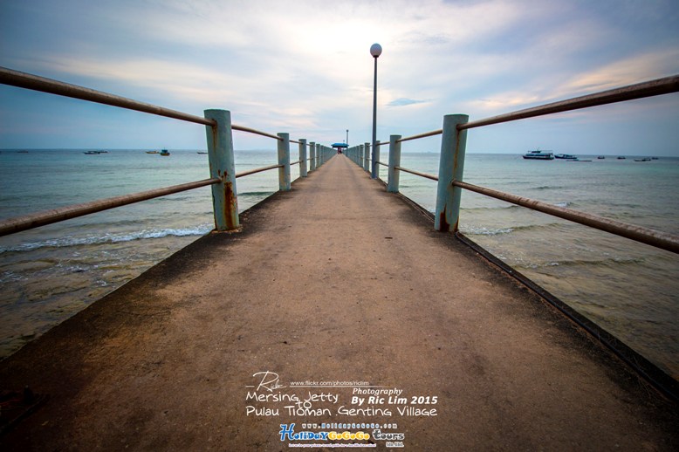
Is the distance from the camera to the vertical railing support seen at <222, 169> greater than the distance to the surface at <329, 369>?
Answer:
Yes
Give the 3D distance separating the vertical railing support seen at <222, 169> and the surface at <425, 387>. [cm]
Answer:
Looks like 249.2 centimetres.
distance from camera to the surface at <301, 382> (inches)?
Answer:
Roughly 62.7 inches.
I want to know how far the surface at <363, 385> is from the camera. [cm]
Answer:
Maybe 158.3 centimetres.
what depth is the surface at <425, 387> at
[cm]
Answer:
Somewhere near 157.0 centimetres.
